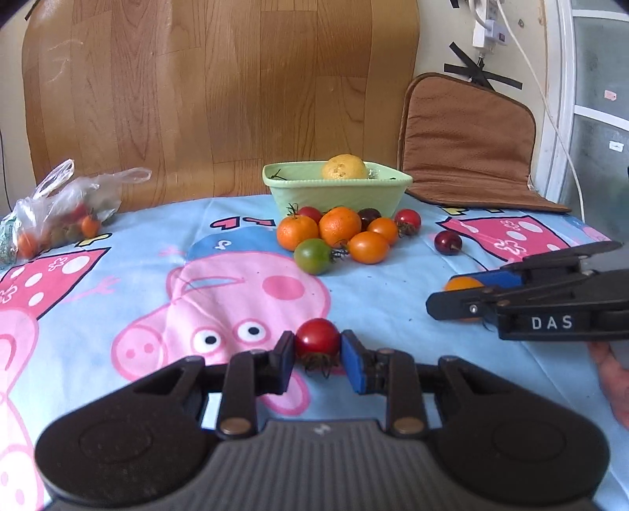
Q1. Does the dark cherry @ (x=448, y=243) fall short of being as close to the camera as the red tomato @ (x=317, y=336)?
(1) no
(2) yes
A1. (2)

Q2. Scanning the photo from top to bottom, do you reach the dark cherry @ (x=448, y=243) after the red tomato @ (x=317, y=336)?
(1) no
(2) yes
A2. (1)

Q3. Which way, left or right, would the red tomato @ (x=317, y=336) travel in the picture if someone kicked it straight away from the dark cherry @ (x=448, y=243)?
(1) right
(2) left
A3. (2)

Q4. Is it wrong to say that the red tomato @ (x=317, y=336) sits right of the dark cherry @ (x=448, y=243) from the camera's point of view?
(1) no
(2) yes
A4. (2)

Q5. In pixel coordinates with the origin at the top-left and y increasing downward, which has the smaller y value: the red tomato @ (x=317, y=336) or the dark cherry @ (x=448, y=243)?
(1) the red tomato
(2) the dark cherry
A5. (2)

